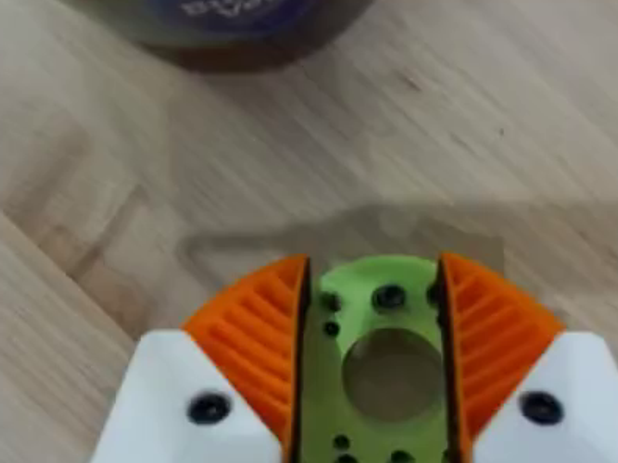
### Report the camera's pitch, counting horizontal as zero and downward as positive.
81 deg.

